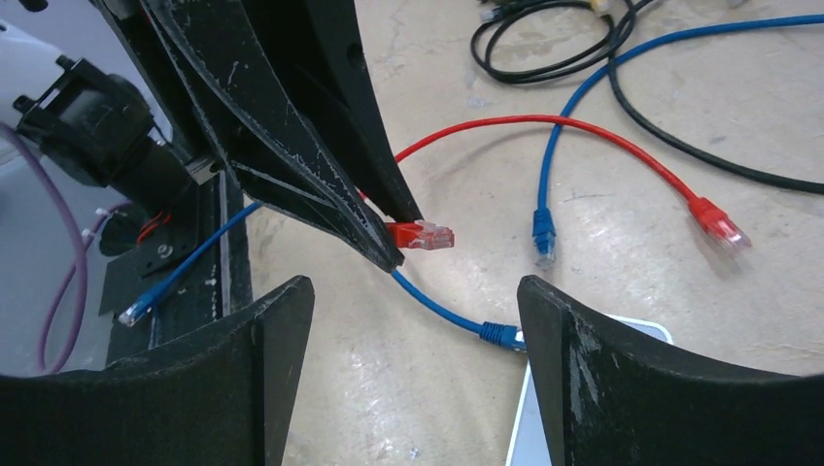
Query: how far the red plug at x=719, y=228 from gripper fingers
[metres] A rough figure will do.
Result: 0.21
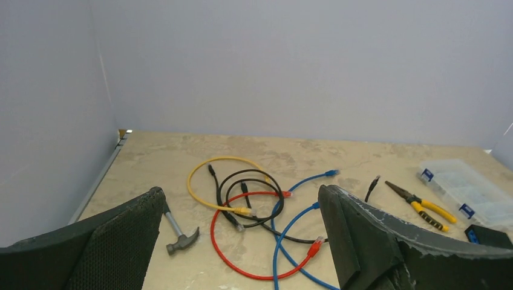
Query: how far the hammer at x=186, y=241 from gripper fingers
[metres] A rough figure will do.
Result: 0.35
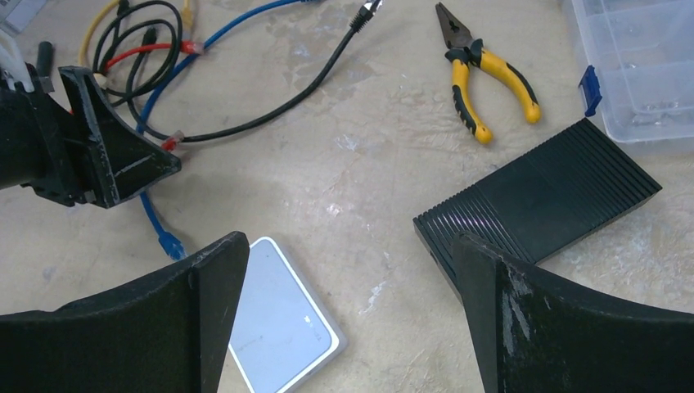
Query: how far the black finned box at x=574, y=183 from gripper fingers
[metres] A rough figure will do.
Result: 0.17
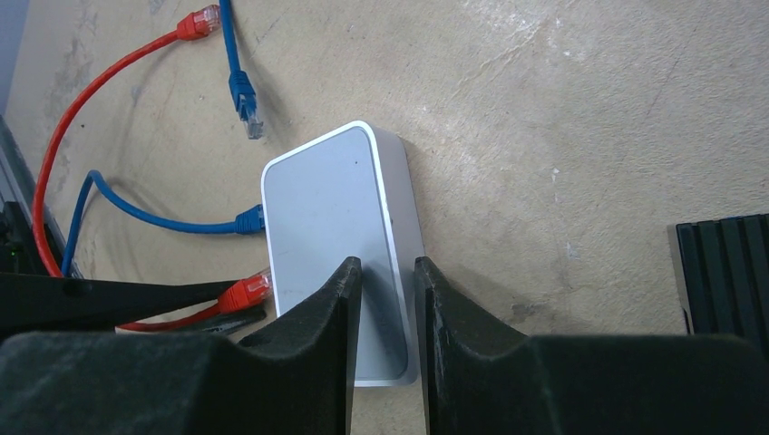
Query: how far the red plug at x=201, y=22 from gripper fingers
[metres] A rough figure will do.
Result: 0.22
